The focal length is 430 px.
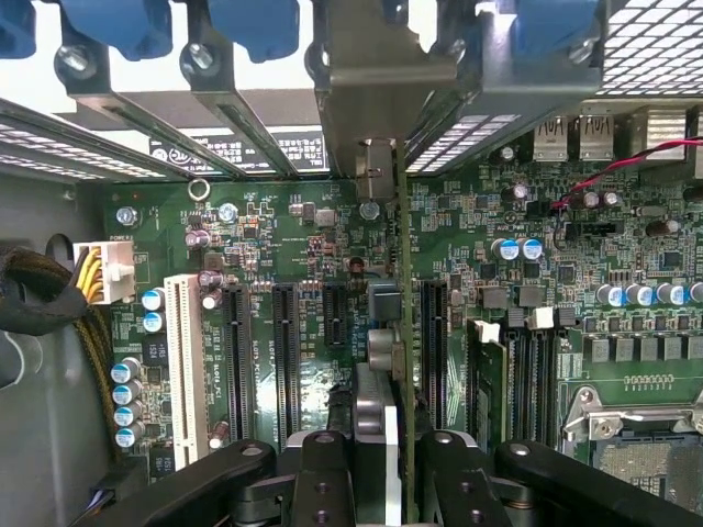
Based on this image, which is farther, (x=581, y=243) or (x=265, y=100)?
(x=581, y=243)

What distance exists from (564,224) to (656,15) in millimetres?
103

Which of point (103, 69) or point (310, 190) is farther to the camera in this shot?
point (310, 190)

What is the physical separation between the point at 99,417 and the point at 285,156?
0.138 m

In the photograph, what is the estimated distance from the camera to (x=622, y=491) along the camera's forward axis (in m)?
0.082

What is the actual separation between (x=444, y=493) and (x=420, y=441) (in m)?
0.028

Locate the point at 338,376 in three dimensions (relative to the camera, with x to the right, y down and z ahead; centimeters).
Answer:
(-0.5, 4.6, 18.4)

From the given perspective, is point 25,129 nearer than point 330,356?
Yes

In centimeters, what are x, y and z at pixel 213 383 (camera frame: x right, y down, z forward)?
(-5.8, 4.9, 18.2)

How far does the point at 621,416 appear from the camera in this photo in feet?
0.599

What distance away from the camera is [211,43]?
0.068 metres

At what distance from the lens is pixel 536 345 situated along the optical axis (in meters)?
0.182

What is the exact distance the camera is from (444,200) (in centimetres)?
17.9

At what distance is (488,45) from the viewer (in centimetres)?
6.8

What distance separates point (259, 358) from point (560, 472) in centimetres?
12.4

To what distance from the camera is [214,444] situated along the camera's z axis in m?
0.176

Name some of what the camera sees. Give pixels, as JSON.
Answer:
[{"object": "gpu", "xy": [404, 331]}]

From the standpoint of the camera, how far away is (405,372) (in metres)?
0.117
